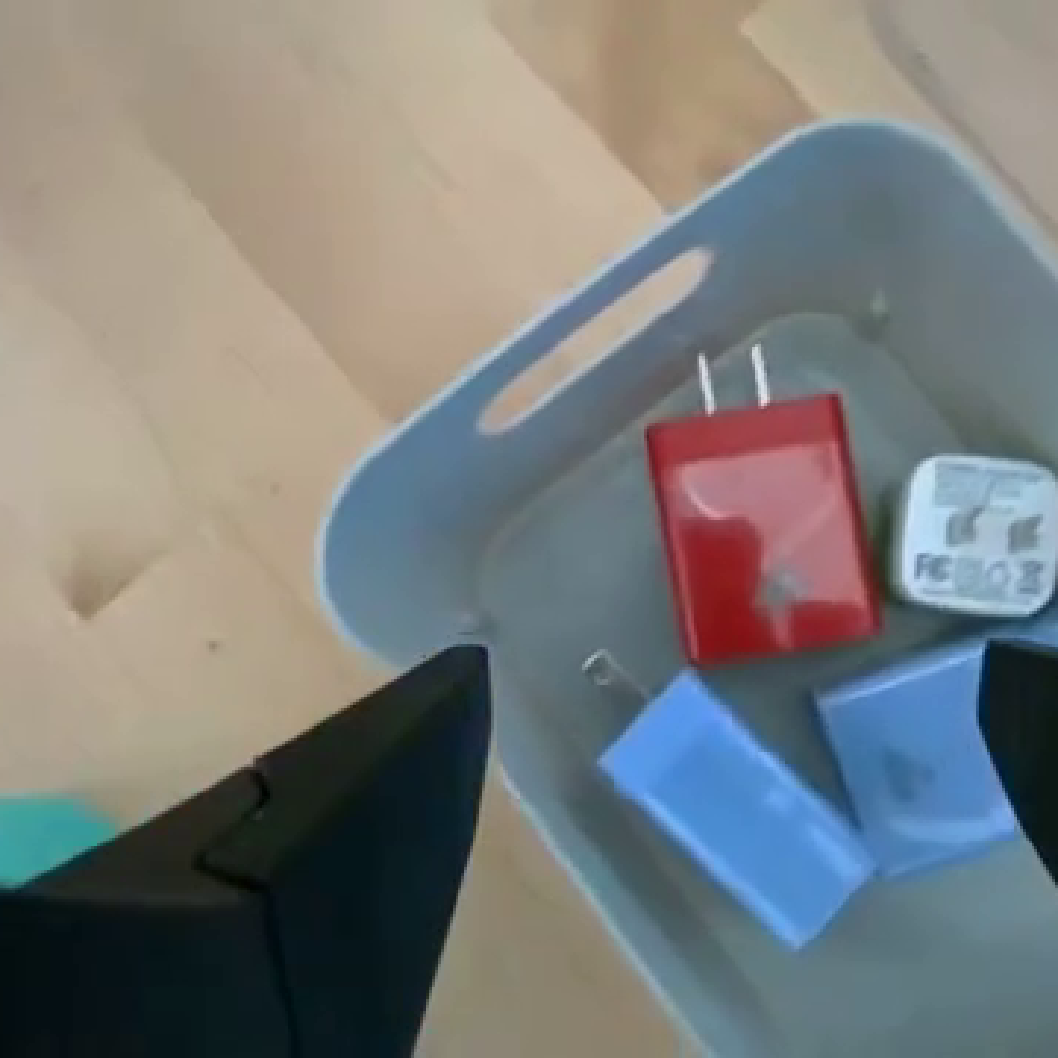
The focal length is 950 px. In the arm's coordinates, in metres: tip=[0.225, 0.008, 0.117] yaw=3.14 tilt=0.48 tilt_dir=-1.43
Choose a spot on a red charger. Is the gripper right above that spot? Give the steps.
Red charger: at (756, 536)
Where the gripper would land: (742, 664)
Offset right in the image ~ 0.004 m
Offset up in the image ~ 0.028 m
Image right, in the arm's axes = (cos(yaw), sin(yaw)) = (cos(3.14), sin(3.14)) = (-1.000, 0.002)
Image up, in the arm's axes = (-sin(yaw), cos(yaw)) = (-0.002, -1.000)
Move = offset right * image right + offset up * image up = 0.004 * (-1.000, 0.002) + 0.028 * (-0.002, -1.000) = (-0.004, -0.028) m
Target = tip + move = (0.225, 0.008) + (-0.004, -0.028) = (0.221, -0.020) m
Length of the move = sqrt((-0.004)**2 + (-0.028)**2) = 0.028 m
Lined up (within 0.02 m)? 0.028 >= 0.02, so no
